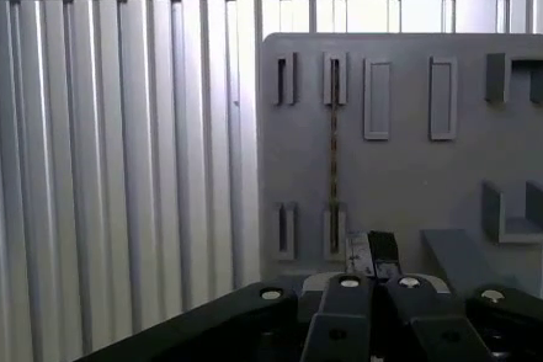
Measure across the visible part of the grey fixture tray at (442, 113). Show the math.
True span ≈ 16.3 cm
Edges: (401, 257), (412, 34)
Span in the image = √((412 - 401)² + (257 - 34)²) = 223 px
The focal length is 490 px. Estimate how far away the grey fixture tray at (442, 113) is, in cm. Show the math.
Depth = focal length · true span / span in the image = 490 · 16.3 / 223 = 35.8 cm
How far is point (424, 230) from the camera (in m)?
0.36
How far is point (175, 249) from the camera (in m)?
0.37
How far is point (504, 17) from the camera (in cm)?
35.5
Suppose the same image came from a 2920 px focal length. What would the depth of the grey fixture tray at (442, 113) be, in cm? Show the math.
Depth = focal length · true span / span in the image = 2920 · 16.3 / 223 = 213.4 cm
